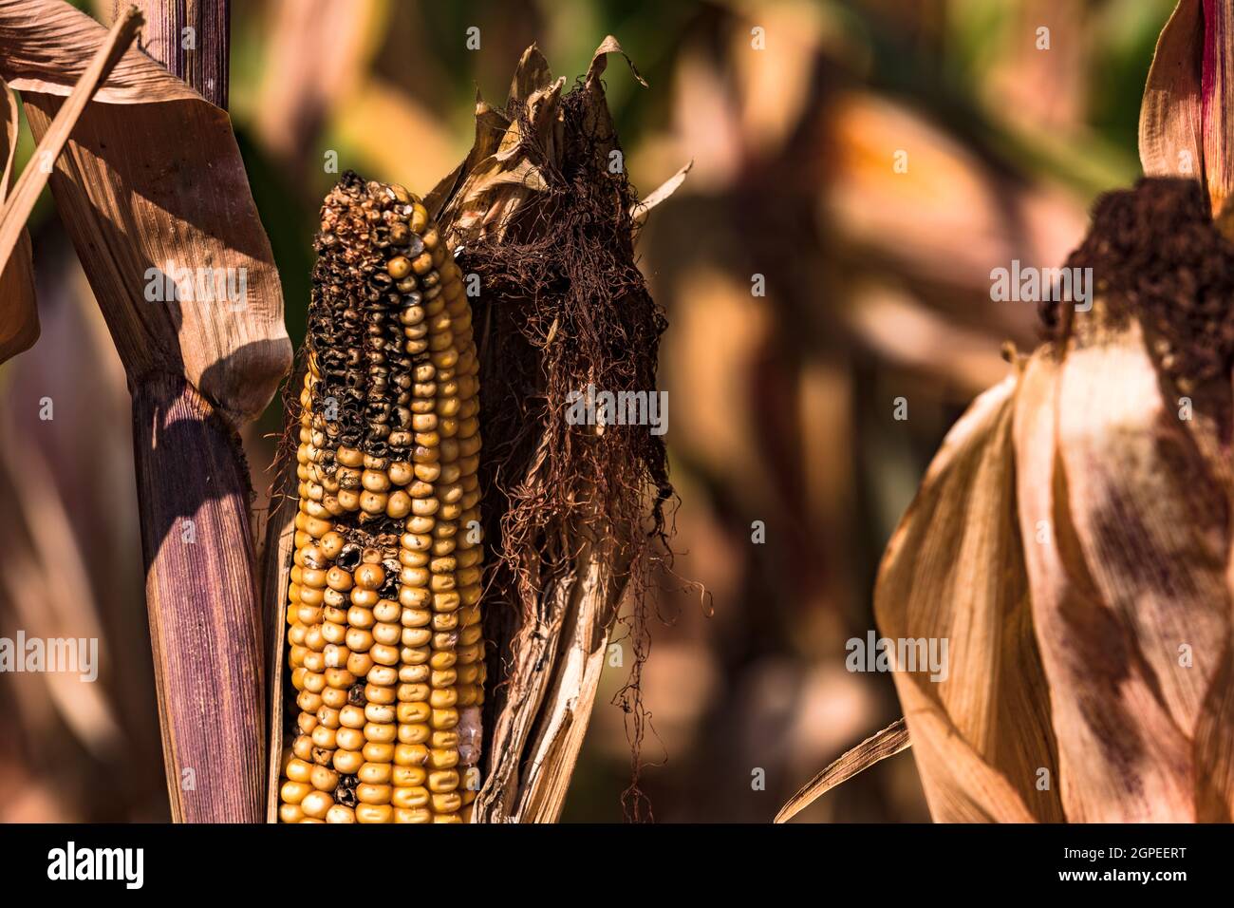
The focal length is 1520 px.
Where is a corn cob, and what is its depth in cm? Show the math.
Position in the image: (387, 524)
Opposite edges: (383, 821), (387, 188)
Apparent span = √((387 − 383)² + (821 − 188)²) = 633 px
Actual span ≈ 14.5 cm
Depth = focal length × actual span / apparent span = 1520 × 14.5 / 633 = 34.8 cm
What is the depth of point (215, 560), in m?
0.36
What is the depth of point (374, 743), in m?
0.35
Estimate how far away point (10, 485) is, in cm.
48.7
